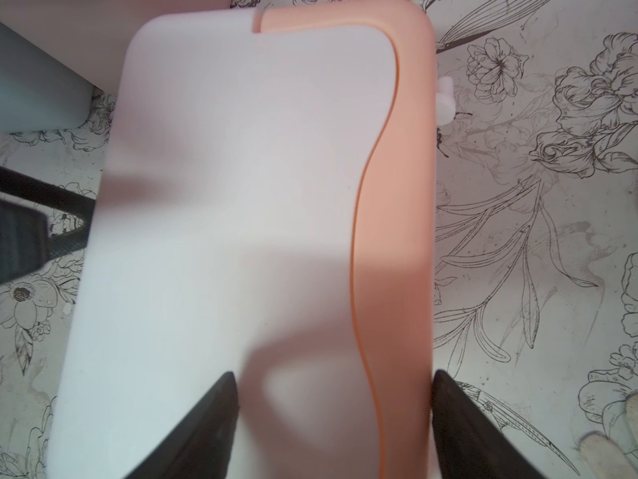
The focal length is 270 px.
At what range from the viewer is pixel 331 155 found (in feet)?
0.338

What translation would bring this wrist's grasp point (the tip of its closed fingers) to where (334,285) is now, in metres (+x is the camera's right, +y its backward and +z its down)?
(0.000, -0.001, -0.034)

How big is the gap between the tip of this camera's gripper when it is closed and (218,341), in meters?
0.046

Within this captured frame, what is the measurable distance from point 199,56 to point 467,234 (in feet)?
0.757

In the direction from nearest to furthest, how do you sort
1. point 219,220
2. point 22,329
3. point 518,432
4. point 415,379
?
point 415,379, point 219,220, point 518,432, point 22,329

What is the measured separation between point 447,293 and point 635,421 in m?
0.153

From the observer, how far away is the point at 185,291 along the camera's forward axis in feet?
0.363

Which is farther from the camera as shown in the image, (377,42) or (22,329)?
(22,329)

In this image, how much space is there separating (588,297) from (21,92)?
1.887 ft

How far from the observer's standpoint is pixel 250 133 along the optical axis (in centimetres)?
11.3

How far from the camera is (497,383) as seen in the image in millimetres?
216

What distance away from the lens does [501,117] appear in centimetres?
24.3

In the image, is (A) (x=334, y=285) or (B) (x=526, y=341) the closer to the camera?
(A) (x=334, y=285)

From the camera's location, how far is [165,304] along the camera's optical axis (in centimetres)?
11.2

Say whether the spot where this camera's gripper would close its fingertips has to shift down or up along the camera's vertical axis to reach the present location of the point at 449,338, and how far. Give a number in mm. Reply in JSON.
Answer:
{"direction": "down", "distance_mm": 30}

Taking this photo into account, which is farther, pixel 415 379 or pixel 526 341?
pixel 526 341

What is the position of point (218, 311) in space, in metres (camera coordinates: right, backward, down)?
(-0.038, -0.106, 0.026)

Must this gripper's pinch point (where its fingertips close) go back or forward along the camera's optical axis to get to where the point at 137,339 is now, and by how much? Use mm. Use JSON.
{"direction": "forward", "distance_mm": 17}

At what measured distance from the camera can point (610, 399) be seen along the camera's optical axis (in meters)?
0.198

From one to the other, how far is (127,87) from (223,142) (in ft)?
0.198

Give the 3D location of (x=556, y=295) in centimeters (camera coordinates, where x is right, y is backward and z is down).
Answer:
(19.9, -21.5, 4.4)

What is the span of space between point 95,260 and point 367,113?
130mm

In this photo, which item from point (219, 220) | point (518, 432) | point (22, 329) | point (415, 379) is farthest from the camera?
point (22, 329)

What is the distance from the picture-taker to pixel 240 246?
0.107 m

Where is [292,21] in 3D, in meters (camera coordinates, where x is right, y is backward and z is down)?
(-0.011, -0.117, -0.089)

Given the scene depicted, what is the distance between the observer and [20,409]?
1.001 feet

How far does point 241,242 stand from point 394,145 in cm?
6.8
